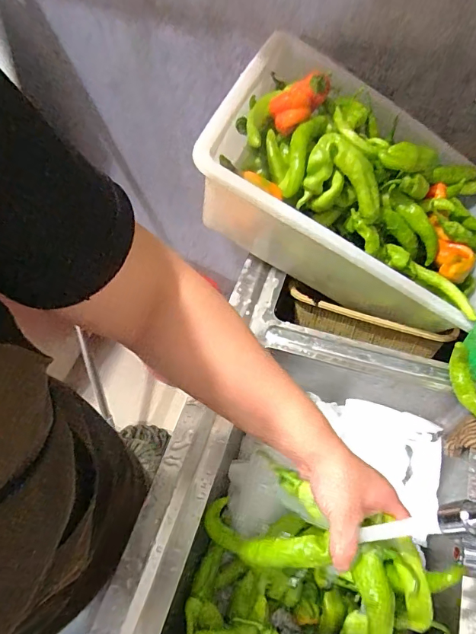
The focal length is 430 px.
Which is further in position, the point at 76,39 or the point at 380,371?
the point at 76,39

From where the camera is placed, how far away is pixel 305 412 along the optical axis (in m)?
0.369

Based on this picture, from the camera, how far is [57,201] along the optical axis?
0.297 meters

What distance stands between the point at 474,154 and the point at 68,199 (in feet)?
2.654

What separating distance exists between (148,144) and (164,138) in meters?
0.055

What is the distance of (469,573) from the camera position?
17.24 inches

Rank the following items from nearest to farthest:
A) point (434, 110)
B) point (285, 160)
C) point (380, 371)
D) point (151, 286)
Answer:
1. point (151, 286)
2. point (380, 371)
3. point (285, 160)
4. point (434, 110)

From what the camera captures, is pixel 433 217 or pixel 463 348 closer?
pixel 463 348

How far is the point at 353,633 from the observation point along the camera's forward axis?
1.524ft

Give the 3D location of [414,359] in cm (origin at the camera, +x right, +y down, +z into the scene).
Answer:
(26.0, 6.7, 59.1)

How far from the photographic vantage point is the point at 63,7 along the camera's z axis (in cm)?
98.2

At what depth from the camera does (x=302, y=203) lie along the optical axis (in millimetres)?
621

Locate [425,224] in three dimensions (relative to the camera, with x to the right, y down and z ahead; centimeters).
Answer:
(28.0, -12.8, 61.9)

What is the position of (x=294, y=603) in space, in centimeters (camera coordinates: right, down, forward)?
(7.7, 37.6, 50.9)

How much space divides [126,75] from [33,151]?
86.8cm

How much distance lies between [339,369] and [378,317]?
13.0cm

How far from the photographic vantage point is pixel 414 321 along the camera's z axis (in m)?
0.650

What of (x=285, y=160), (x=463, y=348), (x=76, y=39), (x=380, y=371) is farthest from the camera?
(x=76, y=39)

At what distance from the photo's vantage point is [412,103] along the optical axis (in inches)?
31.87

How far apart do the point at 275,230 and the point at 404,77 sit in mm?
408

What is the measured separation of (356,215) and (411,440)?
35.0 cm

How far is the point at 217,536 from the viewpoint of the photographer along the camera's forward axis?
0.518 m

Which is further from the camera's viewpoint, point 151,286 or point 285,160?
point 285,160
